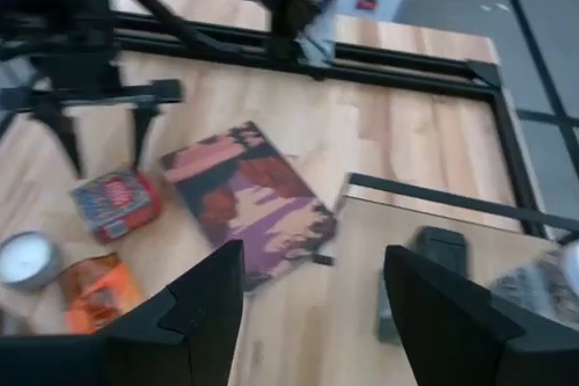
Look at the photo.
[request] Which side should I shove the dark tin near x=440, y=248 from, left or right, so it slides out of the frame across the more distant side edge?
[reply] Right.
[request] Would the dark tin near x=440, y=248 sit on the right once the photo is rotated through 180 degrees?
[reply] No.
